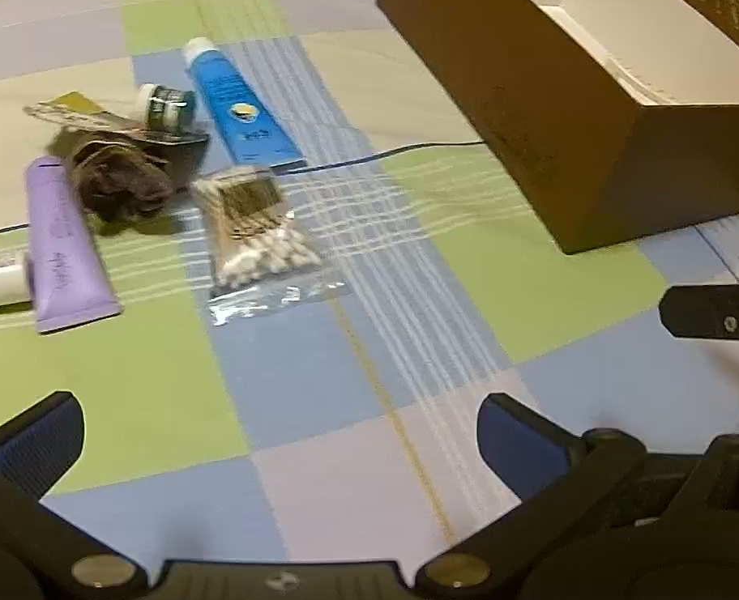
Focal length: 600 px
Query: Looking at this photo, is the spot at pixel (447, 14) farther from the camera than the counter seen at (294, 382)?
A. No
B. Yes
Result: B. Yes
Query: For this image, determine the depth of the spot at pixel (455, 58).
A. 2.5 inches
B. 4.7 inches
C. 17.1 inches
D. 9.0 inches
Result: C. 17.1 inches
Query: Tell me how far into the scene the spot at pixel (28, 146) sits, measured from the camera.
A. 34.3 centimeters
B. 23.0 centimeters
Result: A. 34.3 centimeters
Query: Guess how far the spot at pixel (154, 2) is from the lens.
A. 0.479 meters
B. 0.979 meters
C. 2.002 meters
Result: A. 0.479 meters
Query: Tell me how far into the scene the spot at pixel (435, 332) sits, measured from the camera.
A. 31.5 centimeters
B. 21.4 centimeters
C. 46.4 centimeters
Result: A. 31.5 centimeters
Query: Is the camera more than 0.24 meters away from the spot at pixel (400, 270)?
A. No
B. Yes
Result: B. Yes
